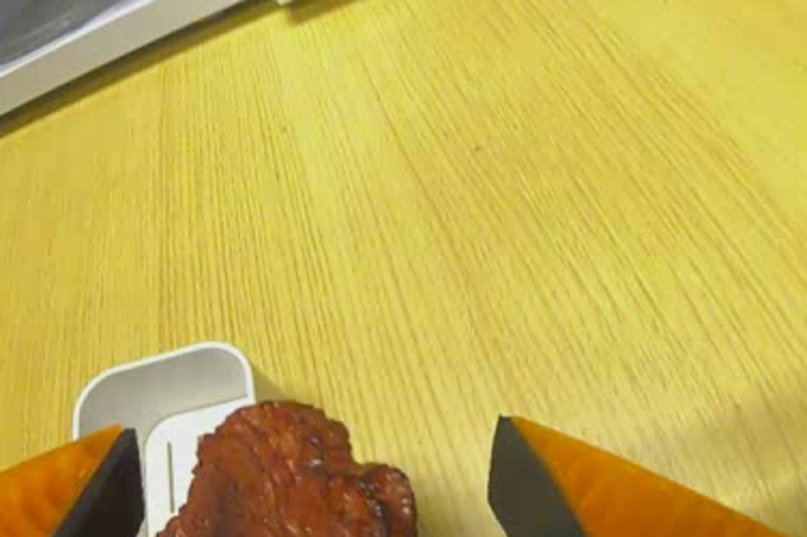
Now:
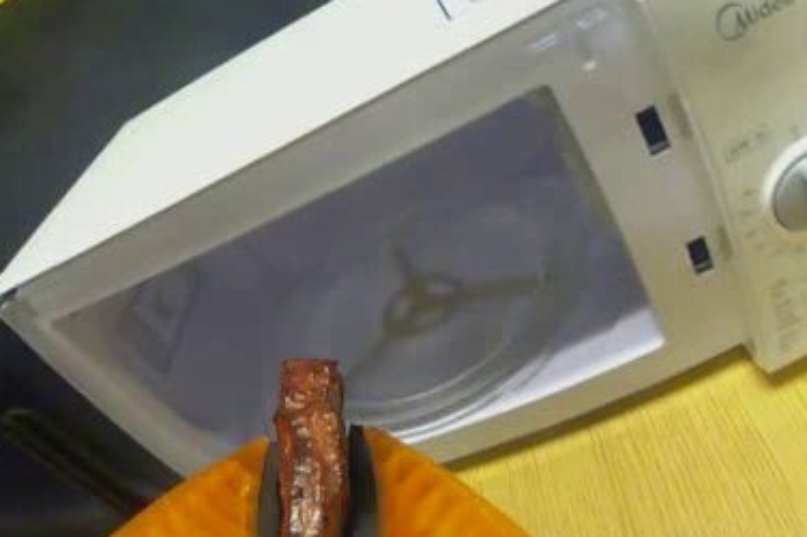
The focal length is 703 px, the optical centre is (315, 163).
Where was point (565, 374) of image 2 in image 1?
[130, 14]
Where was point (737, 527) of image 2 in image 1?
[233, 112]
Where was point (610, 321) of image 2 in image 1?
out of view
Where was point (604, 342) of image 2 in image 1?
out of view
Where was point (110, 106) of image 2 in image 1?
out of view
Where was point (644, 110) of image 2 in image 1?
out of view
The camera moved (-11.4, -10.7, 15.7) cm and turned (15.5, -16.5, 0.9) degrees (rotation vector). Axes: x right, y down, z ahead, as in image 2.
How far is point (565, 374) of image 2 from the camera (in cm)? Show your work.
In image 1: (130, 14)
Lens distortion: too large to triangulate
Estimated depth ≈ 32.1 cm
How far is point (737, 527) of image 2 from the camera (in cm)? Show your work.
In image 1: (233, 112)
Lens distortion: too large to triangulate
Estimated depth ≈ 22.2 cm
